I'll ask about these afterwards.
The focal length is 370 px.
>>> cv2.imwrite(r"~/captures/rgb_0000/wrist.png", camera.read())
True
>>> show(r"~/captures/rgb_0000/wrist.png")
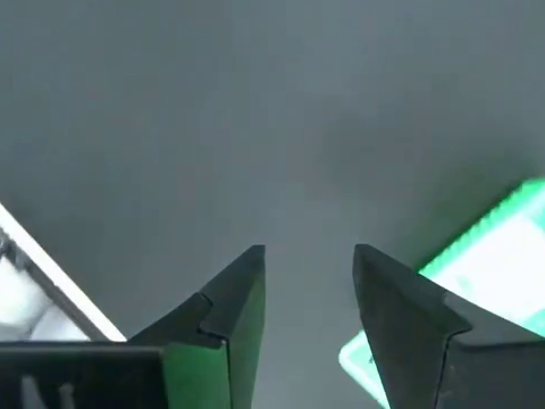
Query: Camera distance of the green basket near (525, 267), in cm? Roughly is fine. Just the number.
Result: 21
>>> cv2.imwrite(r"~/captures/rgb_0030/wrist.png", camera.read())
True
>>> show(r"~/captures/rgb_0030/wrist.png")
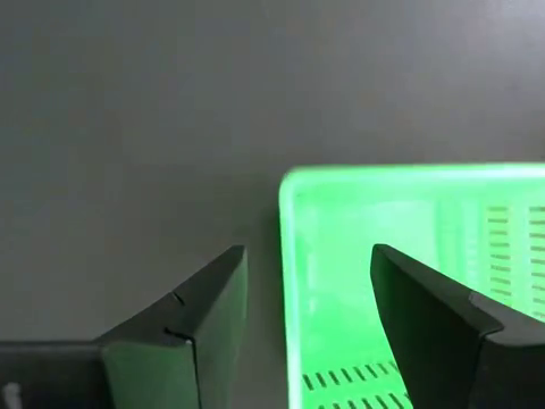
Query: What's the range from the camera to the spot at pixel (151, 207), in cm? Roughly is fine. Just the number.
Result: 18
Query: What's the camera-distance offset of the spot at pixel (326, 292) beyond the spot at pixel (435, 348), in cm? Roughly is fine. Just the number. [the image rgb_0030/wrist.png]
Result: 13
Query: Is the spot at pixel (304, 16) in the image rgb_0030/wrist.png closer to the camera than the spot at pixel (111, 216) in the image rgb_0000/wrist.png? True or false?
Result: True.
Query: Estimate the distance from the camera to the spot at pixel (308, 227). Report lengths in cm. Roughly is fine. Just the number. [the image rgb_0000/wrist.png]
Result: 26
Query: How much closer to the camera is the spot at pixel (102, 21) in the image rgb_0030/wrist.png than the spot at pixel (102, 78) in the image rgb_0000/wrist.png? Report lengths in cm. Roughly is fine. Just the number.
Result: 11
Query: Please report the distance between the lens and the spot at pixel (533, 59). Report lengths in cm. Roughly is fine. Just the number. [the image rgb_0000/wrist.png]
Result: 19
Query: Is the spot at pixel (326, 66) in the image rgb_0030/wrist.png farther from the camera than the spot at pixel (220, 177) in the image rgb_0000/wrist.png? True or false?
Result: False.
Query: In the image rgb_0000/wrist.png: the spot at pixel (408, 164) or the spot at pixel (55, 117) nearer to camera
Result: spot at pixel (408, 164)
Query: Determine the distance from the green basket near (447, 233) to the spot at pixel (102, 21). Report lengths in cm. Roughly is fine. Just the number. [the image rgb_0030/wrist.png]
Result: 22
